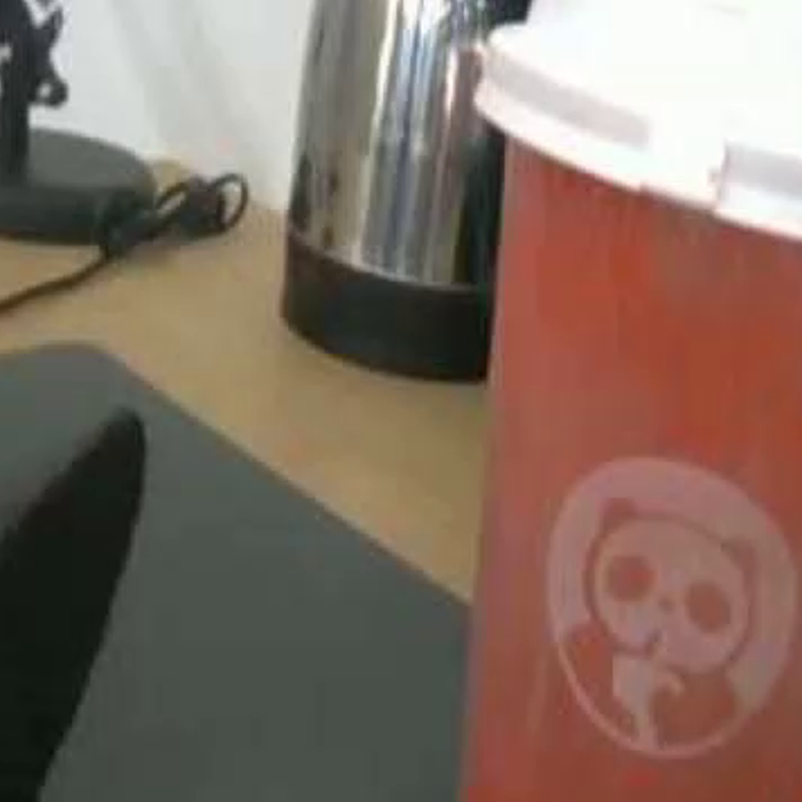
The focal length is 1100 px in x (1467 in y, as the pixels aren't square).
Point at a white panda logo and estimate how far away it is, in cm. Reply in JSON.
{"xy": [674, 575], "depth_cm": 16.1}
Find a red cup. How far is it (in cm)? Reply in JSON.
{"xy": [719, 395], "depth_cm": 15.1}
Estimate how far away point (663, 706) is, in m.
0.167
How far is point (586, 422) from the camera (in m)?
0.160
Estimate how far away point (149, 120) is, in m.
0.971
